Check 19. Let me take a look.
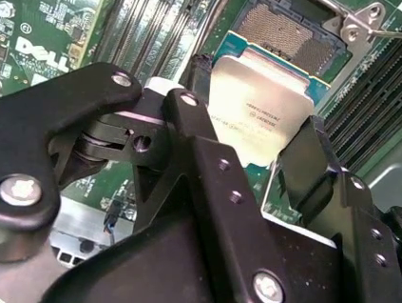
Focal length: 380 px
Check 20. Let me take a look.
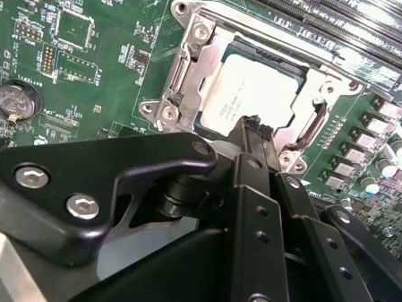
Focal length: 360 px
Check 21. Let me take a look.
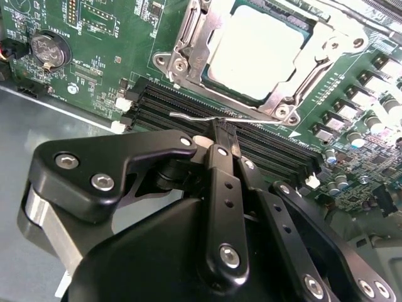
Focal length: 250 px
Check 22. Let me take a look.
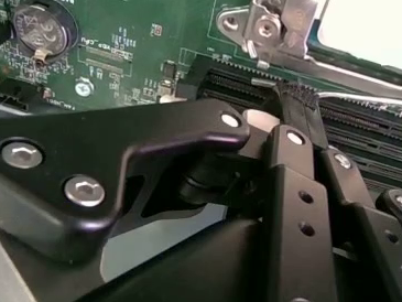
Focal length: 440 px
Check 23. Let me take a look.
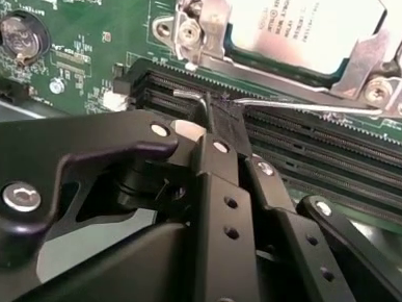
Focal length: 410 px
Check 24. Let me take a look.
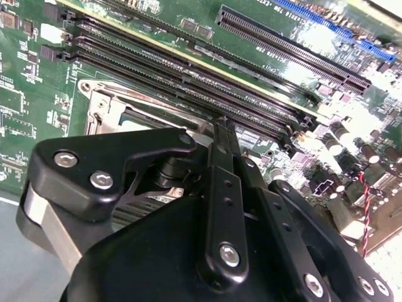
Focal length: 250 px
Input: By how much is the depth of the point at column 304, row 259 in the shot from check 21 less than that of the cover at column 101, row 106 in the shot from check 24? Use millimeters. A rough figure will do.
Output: 77 millimeters
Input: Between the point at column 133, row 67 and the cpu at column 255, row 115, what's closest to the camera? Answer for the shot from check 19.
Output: the cpu at column 255, row 115
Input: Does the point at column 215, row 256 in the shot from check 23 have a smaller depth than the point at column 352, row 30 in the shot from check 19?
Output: yes
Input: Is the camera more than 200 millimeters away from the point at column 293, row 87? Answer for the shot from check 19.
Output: no
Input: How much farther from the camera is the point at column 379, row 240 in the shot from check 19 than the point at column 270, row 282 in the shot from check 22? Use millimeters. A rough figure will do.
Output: 23 millimeters
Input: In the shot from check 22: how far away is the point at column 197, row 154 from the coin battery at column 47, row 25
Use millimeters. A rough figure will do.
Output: 89 millimeters
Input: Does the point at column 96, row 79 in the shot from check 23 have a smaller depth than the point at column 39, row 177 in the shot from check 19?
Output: no
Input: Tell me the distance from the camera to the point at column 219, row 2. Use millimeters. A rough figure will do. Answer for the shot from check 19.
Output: 164 millimeters
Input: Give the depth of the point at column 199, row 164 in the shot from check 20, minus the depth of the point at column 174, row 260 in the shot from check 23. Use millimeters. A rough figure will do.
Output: 26 millimeters
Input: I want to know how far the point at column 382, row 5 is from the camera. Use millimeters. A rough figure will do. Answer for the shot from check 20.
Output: 156 millimeters
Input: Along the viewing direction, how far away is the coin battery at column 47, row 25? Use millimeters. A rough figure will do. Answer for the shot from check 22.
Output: 162 millimeters
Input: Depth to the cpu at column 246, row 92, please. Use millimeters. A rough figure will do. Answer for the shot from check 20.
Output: 178 millimeters
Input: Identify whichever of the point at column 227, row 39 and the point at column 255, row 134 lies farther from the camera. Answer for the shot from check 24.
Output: the point at column 255, row 134
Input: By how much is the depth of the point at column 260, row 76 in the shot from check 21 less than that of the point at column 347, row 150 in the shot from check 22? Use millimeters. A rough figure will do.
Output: 28 millimeters
